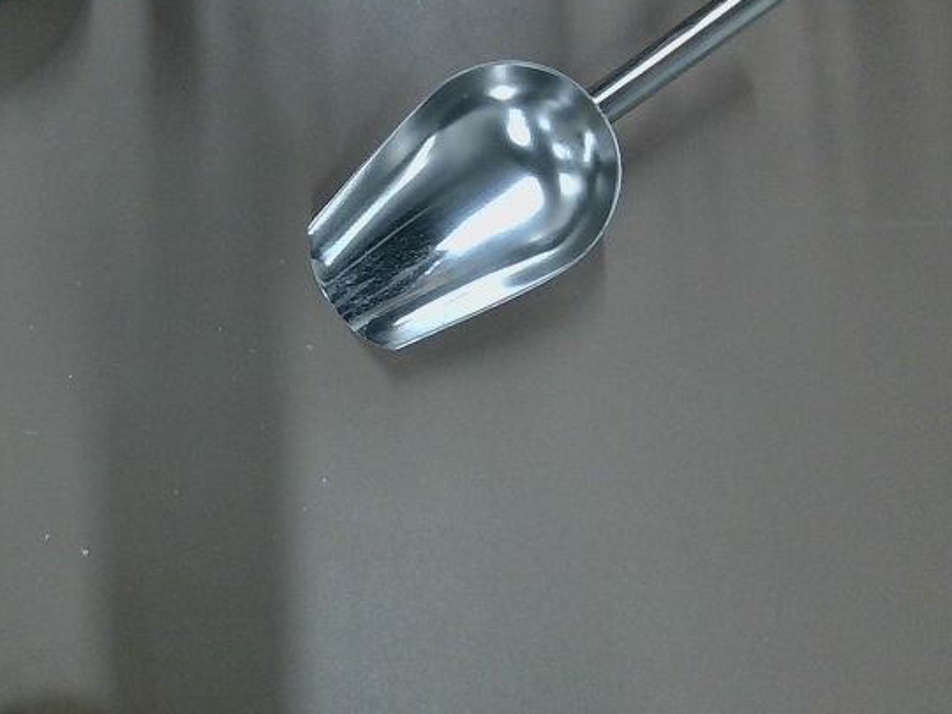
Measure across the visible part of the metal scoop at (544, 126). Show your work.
Actual span ≈ 8.2 cm
Edges: (484, 65), (617, 199)
Span in pixels = sqrt((617 - 484)^2 + (199 - 65)^2) = 189 px
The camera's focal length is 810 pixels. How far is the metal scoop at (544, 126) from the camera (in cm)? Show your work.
Distance = focal length * actual span / span in pixels = 810 * 8.2 / 189 = 35.1 cm
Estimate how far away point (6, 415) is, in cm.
39.1
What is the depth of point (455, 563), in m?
0.383
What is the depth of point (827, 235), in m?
0.388
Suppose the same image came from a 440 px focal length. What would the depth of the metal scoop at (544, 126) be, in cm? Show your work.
Distance = focal length * actual span / span in pixels = 440 * 8.2 / 189 = 19.1 cm
